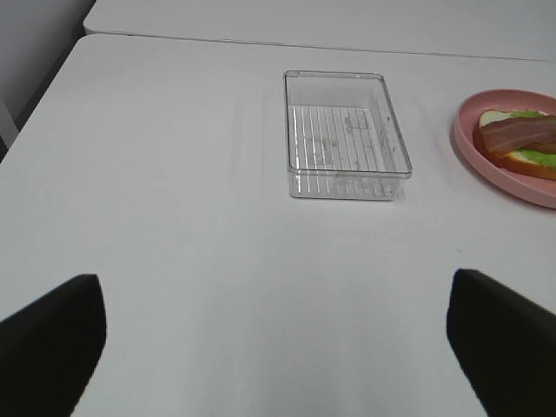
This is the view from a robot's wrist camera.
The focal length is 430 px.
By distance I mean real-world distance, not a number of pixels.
**Measure the spot at (414, 385) to the spot at (316, 116), straight line.**
~352 mm

**How far from the spot at (56, 123) is the spot at (184, 206)?**
~211 mm

**How much more depth does the spot at (184, 206) have than the spot at (414, 385)?**
~112 mm

**Could you figure out which of the spot at (316, 116) and the spot at (386, 397) is farther away?**
The spot at (316, 116)

**Need depth of the spot at (491, 310) from the camera.**
~101 mm

**Which of the spot at (313, 327) and the spot at (56, 123) is at the front, depth-wise?**
The spot at (313, 327)

**What's the 3D distance the spot at (491, 310) to the spot at (313, 327)?**
~290 mm

